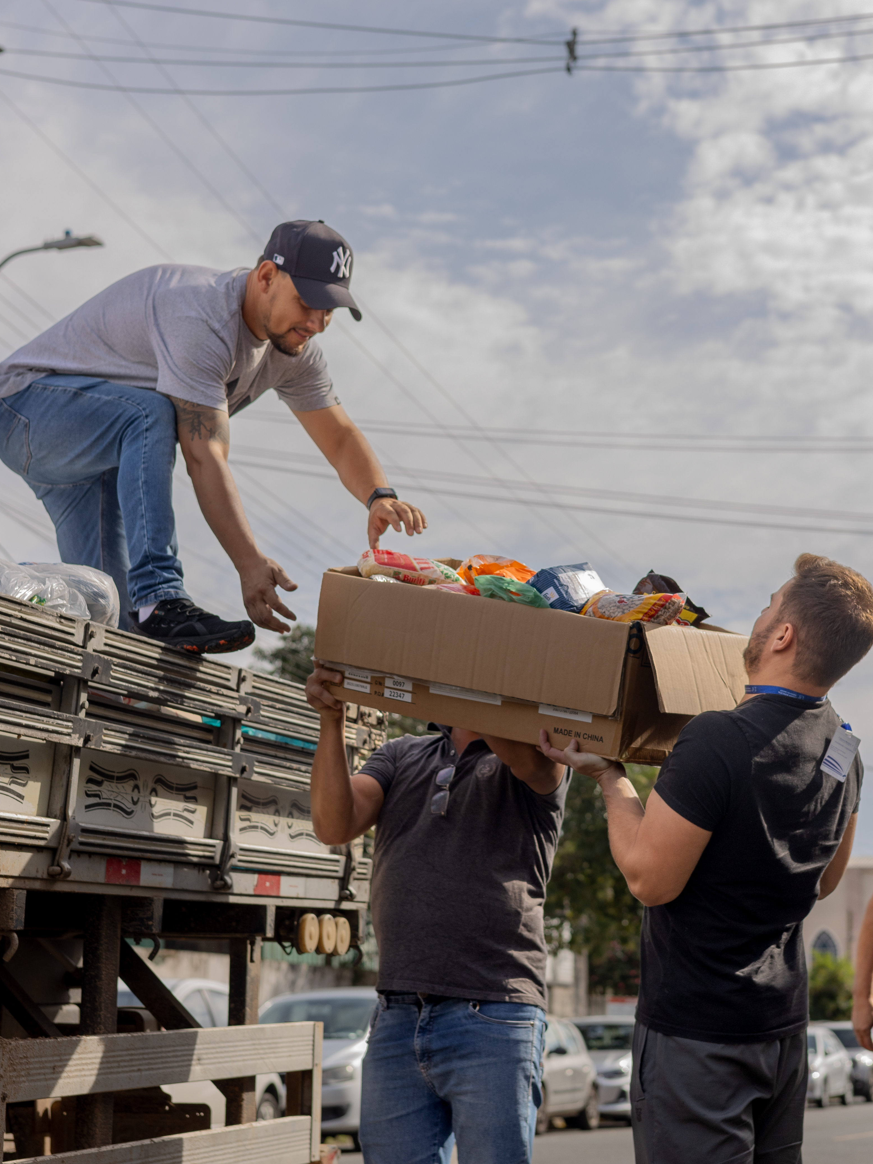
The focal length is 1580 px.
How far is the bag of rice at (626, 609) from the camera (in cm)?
389.3
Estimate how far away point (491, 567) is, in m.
4.168
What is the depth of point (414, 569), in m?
4.125
